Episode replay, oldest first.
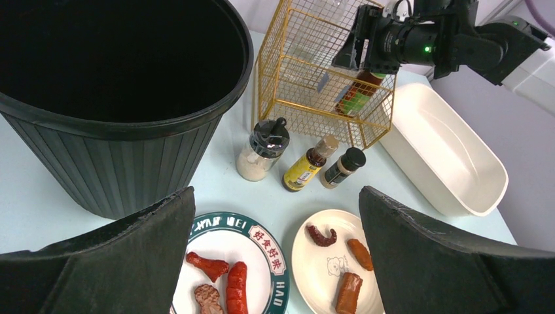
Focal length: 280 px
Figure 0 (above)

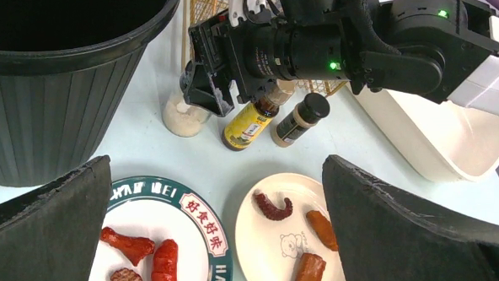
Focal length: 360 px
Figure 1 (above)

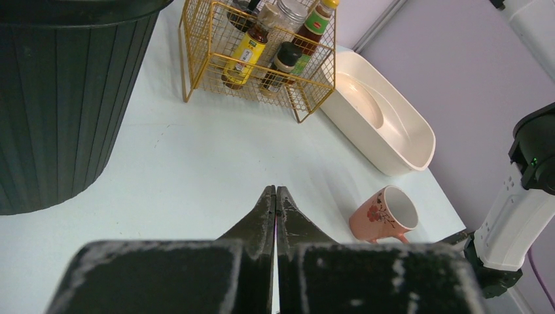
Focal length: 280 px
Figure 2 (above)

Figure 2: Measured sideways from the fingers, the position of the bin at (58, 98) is 5.5in to the left.
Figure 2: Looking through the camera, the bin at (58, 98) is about 7.1in away.
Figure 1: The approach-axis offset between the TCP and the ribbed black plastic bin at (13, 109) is 3.2in.
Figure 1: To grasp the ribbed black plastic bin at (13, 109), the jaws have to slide left.
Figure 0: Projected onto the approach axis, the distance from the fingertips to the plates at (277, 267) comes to 2.8in.
